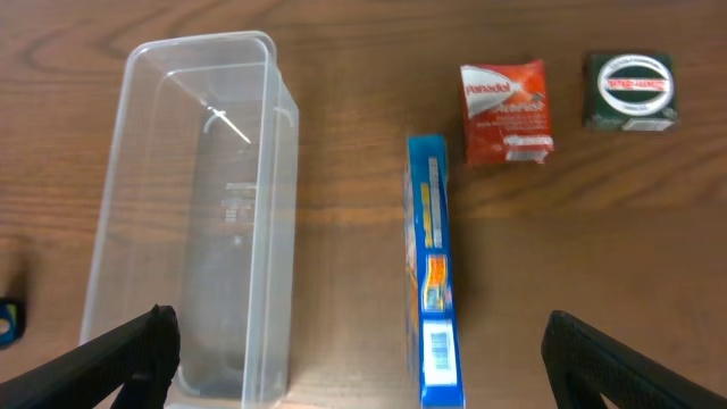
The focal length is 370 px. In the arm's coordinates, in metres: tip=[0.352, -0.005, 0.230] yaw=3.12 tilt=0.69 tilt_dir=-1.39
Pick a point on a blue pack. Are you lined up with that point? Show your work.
Blue pack: at (433, 341)
Where the gripper would land if lowered vertically: (404, 309)
Gap right in the image ≈ 0.020 m
Gap up in the image ≈ -0.016 m
Image right, in the arm's axes = (cos(yaw), sin(yaw)) = (cos(3.12), sin(3.12)) = (-1.000, 0.022)
Image up, in the arm's axes = (-sin(yaw), cos(yaw)) = (-0.022, -1.000)
Move = gap right · image right + gap up · image up = 0.020 · (-1.000, 0.022) + (-0.016) · (-0.022, -1.000) = (-0.020, 0.016) m
Target = tip + move = (0.352, -0.005) + (-0.020, 0.016) = (0.332, 0.011) m
Distance to move = √((-0.020)² + 0.016²) = 0.026 m
Lined up (within 0.02 m)? 0.026 ≥ 0.02, so no
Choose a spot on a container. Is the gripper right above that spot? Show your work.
Container: at (193, 251)
Where the gripper would land if lowered vertically: (404, 309)
Gap right in the image ≈ -0.211 m
Gap up in the image ≈ 0.050 m
Image right, in the arm's axes = (cos(yaw), sin(yaw)) = (cos(3.12), sin(3.12)) = (-1.000, 0.022)
Image up, in the arm's axes = (-sin(yaw), cos(yaw)) = (-0.022, -1.000)
Move = gap right · image right + gap up · image up = -0.211 · (-1.000, 0.022) + 0.050 · (-0.022, -1.000) = (0.210, -0.055) m
Target = tip + move = (0.352, -0.005) + (0.210, -0.055) = (0.562, -0.060) m
Distance to move = √(0.210² + (-0.055)²) = 0.217 m
Lined up (within 0.02 m)? 0.217 ≥ 0.02, so no
